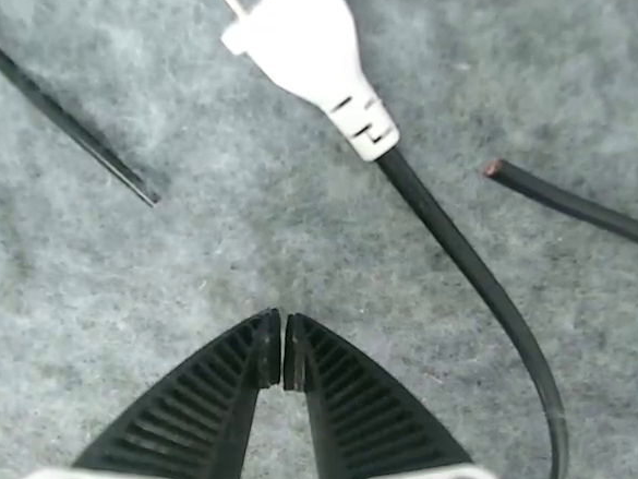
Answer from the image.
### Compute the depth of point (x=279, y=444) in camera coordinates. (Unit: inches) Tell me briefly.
Roughly 5.4 inches.

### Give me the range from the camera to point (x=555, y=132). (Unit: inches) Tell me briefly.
4.2 inches.

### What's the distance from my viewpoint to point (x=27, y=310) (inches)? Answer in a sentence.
Point (x=27, y=310) sits about 4.9 inches away.

